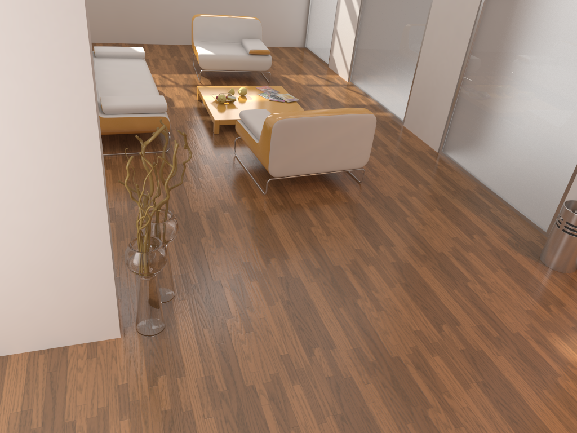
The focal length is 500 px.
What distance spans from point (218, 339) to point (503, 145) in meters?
2.99

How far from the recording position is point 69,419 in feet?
7.09

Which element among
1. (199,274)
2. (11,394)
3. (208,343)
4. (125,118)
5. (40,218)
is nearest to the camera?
(40,218)

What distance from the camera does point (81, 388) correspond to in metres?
2.30

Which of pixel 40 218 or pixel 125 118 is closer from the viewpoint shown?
pixel 40 218

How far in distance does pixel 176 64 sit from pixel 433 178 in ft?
13.0

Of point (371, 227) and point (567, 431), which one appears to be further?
point (371, 227)

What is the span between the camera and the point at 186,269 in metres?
3.10

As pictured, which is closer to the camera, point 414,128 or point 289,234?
point 289,234

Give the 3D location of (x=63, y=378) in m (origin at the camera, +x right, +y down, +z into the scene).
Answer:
(-1.05, 0.76, 2.34)

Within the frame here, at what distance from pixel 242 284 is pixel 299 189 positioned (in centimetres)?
131

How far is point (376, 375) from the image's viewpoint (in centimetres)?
254

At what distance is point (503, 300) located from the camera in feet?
10.4

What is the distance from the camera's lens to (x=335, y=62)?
7160mm

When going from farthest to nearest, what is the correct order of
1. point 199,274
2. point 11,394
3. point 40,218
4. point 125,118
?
point 125,118, point 199,274, point 11,394, point 40,218

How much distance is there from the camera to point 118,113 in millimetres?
4162

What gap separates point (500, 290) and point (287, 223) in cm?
150

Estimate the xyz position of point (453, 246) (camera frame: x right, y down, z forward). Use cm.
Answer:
(120, 22, 363)

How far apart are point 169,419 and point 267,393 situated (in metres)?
0.46

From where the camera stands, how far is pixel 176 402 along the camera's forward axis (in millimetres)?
2290

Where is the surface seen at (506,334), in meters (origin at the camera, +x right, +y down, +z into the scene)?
(1.26, 0.68, 2.89)

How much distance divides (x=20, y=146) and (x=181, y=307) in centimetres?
126

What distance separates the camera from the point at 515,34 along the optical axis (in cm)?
401
